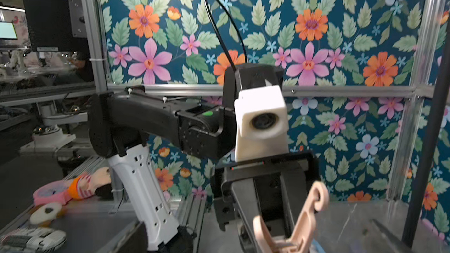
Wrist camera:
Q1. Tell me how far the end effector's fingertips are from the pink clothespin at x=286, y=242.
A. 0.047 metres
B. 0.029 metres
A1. A

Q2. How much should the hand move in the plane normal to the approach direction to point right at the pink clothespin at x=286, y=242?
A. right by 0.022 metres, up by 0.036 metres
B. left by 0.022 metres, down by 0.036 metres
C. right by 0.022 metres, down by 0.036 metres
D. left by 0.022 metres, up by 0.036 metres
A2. C

